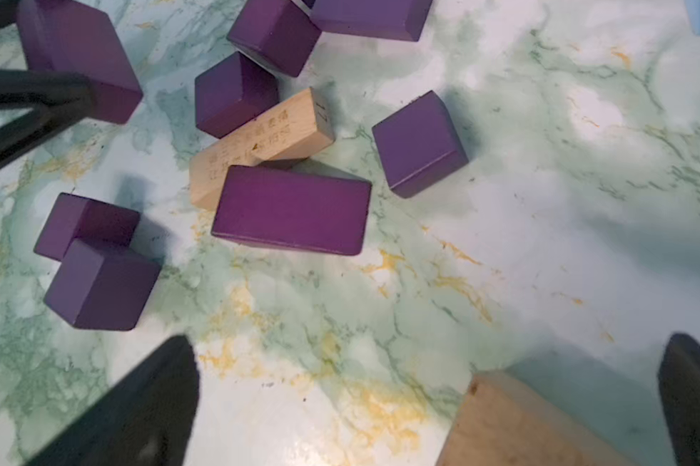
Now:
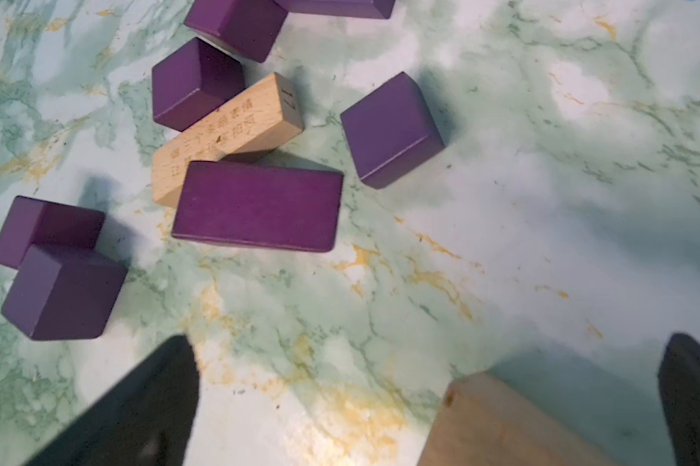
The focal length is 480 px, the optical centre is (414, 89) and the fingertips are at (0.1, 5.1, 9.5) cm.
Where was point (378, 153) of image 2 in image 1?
[407, 165]
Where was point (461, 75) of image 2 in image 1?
[485, 95]
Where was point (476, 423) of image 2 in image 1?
[498, 410]
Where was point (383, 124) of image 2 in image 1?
[411, 138]
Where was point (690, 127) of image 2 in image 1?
[697, 151]
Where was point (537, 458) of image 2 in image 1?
[554, 443]
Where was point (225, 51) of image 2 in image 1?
[262, 65]
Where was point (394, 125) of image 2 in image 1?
[422, 140]
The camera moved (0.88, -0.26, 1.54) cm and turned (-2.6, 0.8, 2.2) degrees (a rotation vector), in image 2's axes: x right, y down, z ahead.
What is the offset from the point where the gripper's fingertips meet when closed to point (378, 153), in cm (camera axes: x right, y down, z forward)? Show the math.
Match in image 1: (407, 165)
Lens distortion: small
Without the rotation = (407, 165) rotated by (2.6, -0.8, -2.2) degrees = (403, 143)
Shift in x = 403 - 378 = 25 px
Pixels from centre = 403 - 414 = -11 px
Depth = (focal length * move right - pixels from centre * move ahead) / shift = (480 * 0.88 - (-11) * 1.54) / 25 = (422.4 - (-16.94)) / 25 = 439.34 / 25 = 17.6 cm
Right of the camera = (x - centre x) * depth / focal length = (378 - 414) * 17.6 / 480 = -1.3 cm
Down from the camera = (y - centre y) * depth / focal length = (153 - 89) * 17.6 / 480 = 2.3 cm
Offset = (right, down, depth) - fingertips = (-1.3, 2.3, 17.6) - (0.1, 5.1, 9.5) = (-1.4, -2.8, 8.1) cm
Would closing now pinch that exact spot? no
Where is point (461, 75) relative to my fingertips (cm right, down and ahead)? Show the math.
Match in image 1: (485, 95)
Lens distortion: small
Without the rotation = (485, 95) rotated by (2.6, -0.8, -2.2) degrees = (478, 71)
Shift in x = 478 - 461 = 17 px
Pixels from centre = 478 - 414 = 64 px
Depth = (focal length * move right - pixels from centre * move ahead) / shift = (480 * 0.88 - 64 * 1.54) / 17 = (422.4 - 98.56) / 17 = 323.84 / 17 = 19.0 cm
Right of the camera = (x - centre x) * depth / focal length = (461 - 414) * 19.0 / 480 = 1.9 cm
Down from the camera = (y - centre y) * depth / focal length = (75 - 89) * 19.0 / 480 = -0.6 cm
Offset = (right, down, depth) - fingertips = (1.9, -0.6, 19.0) - (0.1, 5.1, 9.5) = (1.8, -5.7, 9.5) cm
Would closing now pinch that exact spot? no
